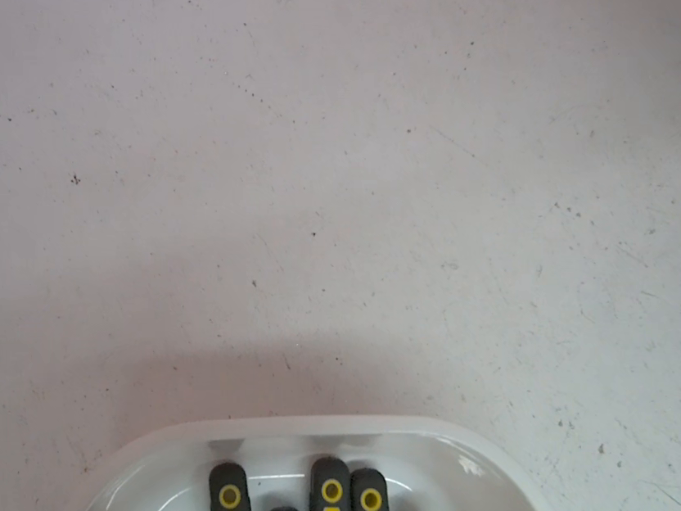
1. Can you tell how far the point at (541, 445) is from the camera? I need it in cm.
24.6cm
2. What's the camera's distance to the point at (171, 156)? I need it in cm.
26.2cm
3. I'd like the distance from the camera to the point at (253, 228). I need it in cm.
25.7cm
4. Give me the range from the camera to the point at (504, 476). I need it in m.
0.179m
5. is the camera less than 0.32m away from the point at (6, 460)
yes
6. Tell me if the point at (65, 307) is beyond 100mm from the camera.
yes
